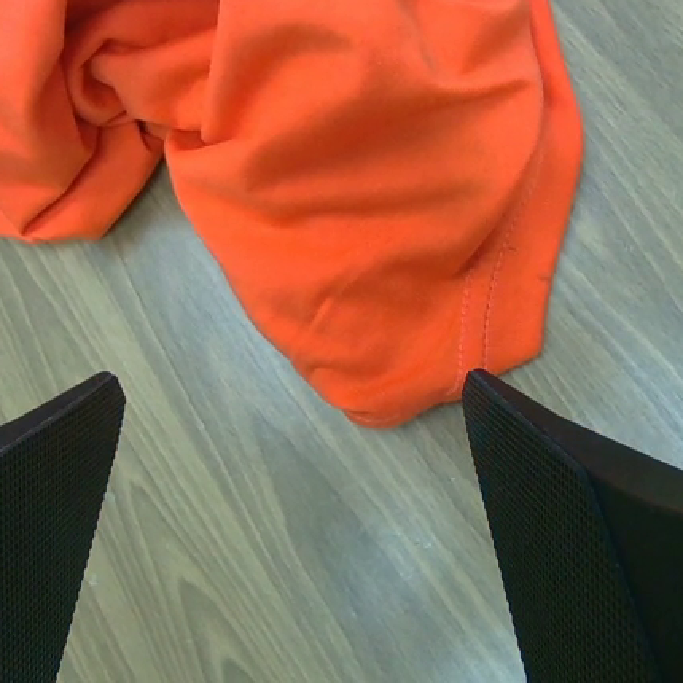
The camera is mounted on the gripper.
the fabric seen at [349, 86] left or right of hand: right
the fabric seen at [349, 86] approach depth from fingertips (m): 0.085
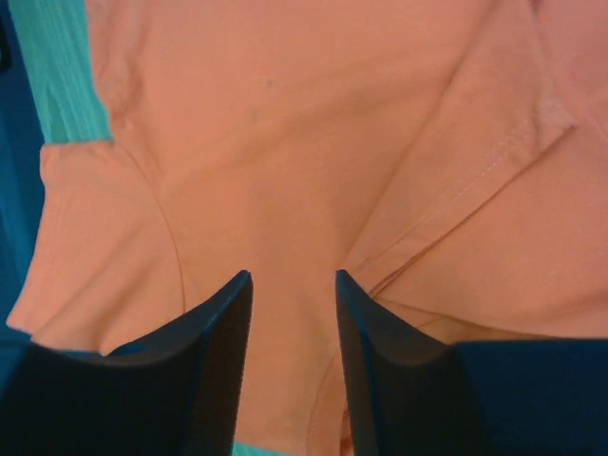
the t-shirt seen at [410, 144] left or right of hand: right
the t-shirt approach depth from fingertips (m): 0.095
